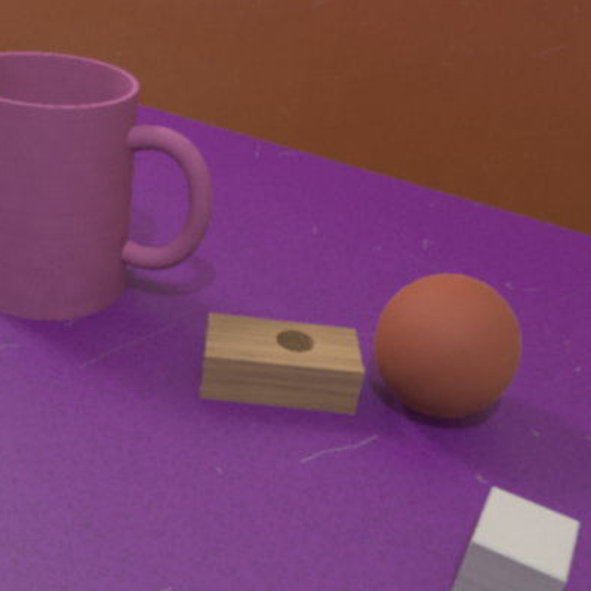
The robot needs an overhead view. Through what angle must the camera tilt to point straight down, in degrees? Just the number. 61
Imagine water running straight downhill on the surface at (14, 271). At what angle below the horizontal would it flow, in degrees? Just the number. 88
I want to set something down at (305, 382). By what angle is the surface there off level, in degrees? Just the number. 90
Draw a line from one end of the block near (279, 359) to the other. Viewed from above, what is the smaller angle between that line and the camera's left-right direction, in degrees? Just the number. 3
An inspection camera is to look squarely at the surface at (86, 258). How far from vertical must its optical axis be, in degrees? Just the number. 89
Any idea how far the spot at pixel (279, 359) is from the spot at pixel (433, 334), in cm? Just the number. 6
